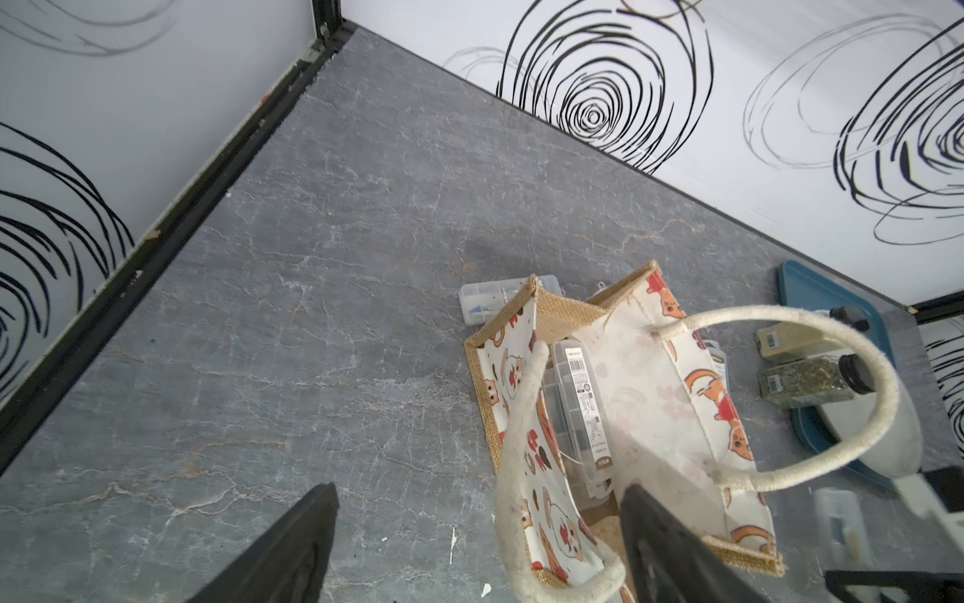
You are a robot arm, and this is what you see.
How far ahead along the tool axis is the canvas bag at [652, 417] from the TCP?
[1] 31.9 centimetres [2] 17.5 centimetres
2
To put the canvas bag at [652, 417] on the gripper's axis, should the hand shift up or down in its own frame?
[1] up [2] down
2
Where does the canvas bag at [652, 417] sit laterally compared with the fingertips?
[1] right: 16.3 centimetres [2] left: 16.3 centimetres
1
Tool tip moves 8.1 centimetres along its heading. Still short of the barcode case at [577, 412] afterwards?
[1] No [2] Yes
2
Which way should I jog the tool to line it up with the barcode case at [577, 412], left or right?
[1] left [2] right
2
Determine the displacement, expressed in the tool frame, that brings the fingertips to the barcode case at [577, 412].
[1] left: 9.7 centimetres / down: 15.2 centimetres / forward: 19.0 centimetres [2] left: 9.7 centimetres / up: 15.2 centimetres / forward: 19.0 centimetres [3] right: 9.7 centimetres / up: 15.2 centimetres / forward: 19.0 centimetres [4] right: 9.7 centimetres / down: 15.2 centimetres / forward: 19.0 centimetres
4
